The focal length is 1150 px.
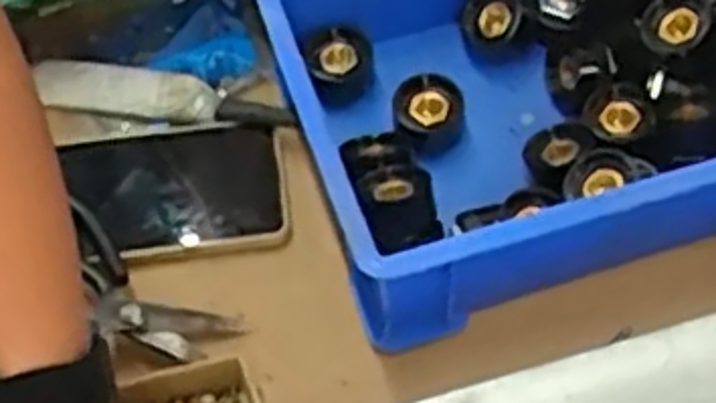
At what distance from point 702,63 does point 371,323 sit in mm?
210

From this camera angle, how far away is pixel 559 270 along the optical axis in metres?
0.533

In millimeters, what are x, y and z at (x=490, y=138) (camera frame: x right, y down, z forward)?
(72, -34, 615)

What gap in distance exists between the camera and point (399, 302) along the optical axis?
1.766 ft

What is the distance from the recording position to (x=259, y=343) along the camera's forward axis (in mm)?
559

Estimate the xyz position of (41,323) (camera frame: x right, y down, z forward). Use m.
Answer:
(-0.092, 0.036, 0.344)

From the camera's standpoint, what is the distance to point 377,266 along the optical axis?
0.489m

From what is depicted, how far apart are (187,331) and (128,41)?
18.8 cm

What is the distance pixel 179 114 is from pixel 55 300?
0.281 meters

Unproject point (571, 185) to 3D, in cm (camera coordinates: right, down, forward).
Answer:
(10.3, -0.8, 54.6)

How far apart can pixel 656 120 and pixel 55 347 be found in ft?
1.117

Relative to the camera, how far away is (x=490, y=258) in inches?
19.76

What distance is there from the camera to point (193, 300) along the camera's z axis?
56.7 cm

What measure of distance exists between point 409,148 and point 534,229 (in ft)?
0.360

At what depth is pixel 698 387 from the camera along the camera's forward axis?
1.547ft

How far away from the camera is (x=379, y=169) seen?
56.2cm

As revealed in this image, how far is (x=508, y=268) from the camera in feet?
1.694
